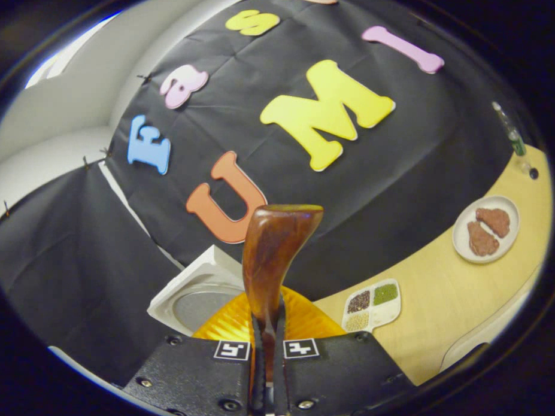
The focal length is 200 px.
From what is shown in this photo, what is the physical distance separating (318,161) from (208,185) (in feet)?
1.243

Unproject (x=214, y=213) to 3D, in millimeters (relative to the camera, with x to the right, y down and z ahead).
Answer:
(-220, 23, 643)

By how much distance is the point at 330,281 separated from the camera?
1.937 feet

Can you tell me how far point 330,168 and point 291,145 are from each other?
0.455 feet

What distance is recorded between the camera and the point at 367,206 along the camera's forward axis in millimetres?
525

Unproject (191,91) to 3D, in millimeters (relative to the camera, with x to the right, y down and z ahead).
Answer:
(-326, -527, 569)

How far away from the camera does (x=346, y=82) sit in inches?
17.23

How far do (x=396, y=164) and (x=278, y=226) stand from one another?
537mm

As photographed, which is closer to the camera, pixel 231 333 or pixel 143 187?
pixel 231 333

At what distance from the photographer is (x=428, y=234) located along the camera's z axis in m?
0.474

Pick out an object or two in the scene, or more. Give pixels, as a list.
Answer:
- small bottle (510, 133)

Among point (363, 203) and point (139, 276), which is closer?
point (363, 203)

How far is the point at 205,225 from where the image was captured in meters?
0.657

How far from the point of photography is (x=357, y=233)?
54.9cm

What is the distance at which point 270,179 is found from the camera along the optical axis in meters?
0.587

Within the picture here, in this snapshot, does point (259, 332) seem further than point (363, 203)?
No

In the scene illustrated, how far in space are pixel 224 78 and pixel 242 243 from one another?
2.267ft

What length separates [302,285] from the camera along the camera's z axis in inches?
23.74
